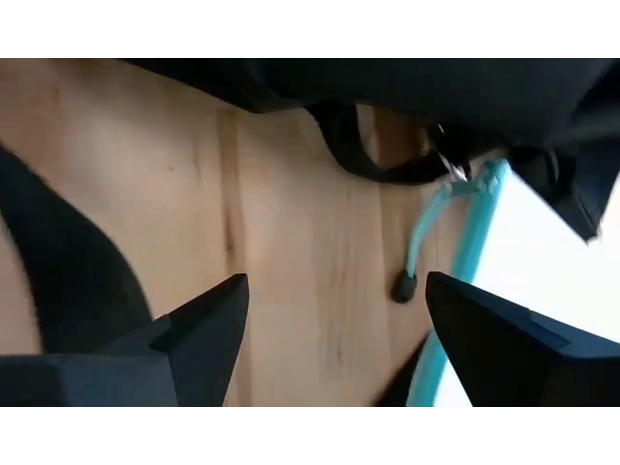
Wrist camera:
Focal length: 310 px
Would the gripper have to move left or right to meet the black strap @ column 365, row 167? right
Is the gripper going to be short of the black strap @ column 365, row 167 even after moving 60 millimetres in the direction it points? yep
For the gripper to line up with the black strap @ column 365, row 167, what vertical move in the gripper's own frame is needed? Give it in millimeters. up 30
